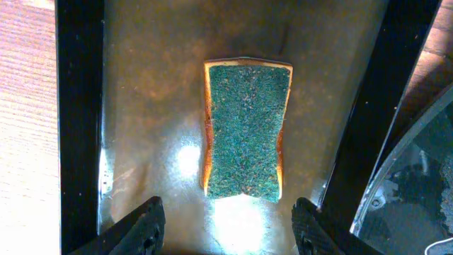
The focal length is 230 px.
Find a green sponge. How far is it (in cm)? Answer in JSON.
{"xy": [248, 131], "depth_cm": 14.5}
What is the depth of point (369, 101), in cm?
15.3
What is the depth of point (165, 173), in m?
0.18
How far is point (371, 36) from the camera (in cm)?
15.2
